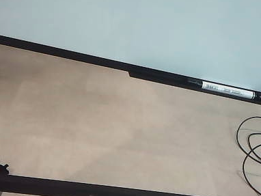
Judge whether the point at (x=169, y=129) lies more than 9 ft away from the camera. Reply YES or NO.
NO
From where this photo was taken, how far away is the point at (x=52, y=160)? Tell me briefly.
In this image, the depth of the point at (x=52, y=160) is roughly 4 ft.
What's the distance to the point at (x=3, y=54) from the camera position? Tell me briefly.
The depth of the point at (x=3, y=54) is 6 ft.
What's the spatial distance between the point at (x=102, y=114) and the point at (x=3, y=54)? Tell me briefly.
The distance separating the point at (x=102, y=114) and the point at (x=3, y=54) is roughly 2 ft.
I want to know how far the point at (x=206, y=87) is from the camera. Tell me briefly.
Seen from the camera, the point at (x=206, y=87) lies at a depth of 2 ft.
